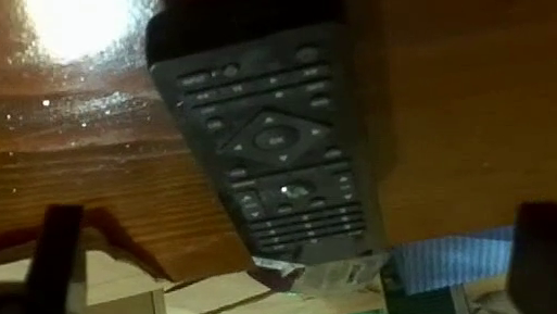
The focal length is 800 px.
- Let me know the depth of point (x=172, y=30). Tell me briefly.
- Point (x=172, y=30) sits 217 mm from the camera.
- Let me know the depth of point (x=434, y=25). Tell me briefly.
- Point (x=434, y=25) sits 253 mm from the camera.
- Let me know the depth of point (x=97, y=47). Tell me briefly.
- Point (x=97, y=47) sits 238 mm from the camera.
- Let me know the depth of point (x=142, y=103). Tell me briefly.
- Point (x=142, y=103) sits 267 mm from the camera.
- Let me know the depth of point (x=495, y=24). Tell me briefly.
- Point (x=495, y=24) sits 257 mm from the camera.
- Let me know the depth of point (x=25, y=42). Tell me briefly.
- Point (x=25, y=42) sits 231 mm from the camera.
